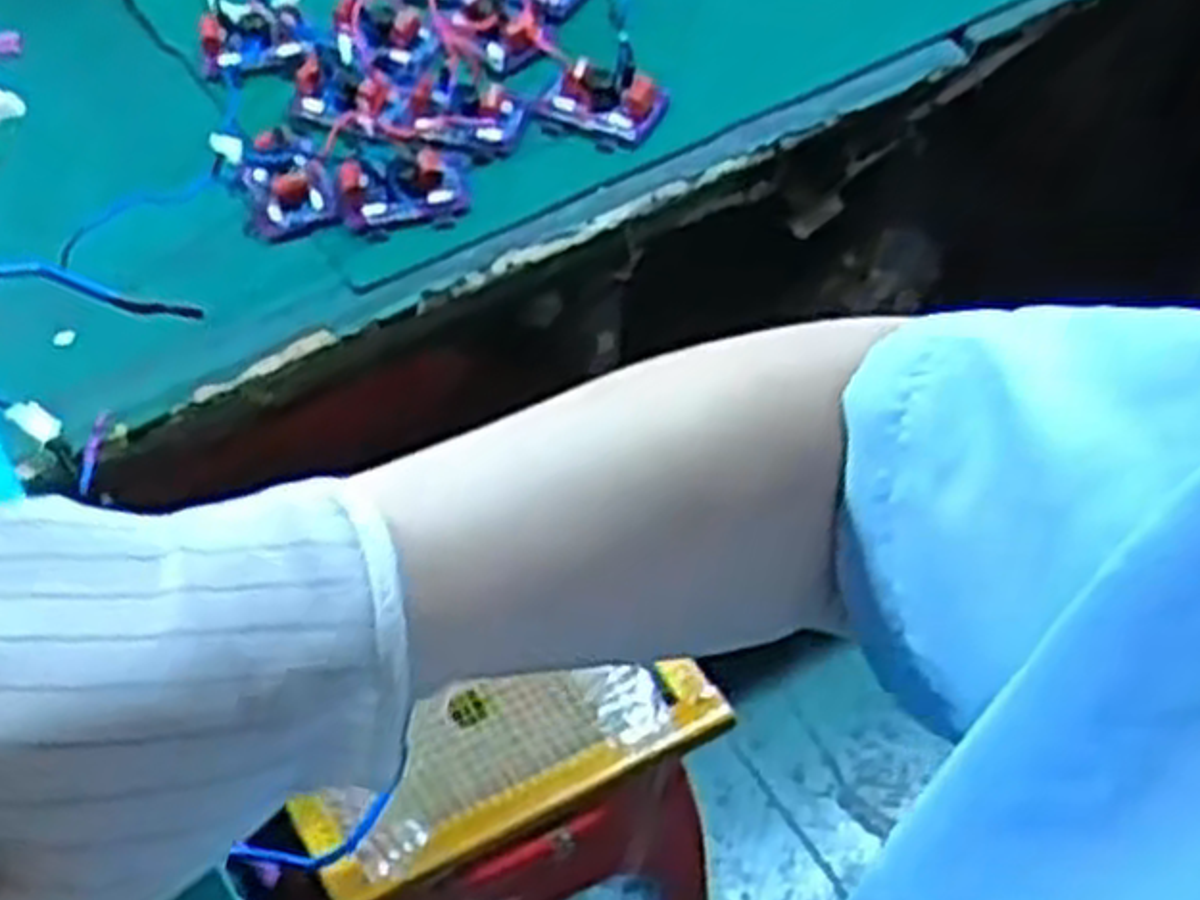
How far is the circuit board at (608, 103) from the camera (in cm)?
117.9
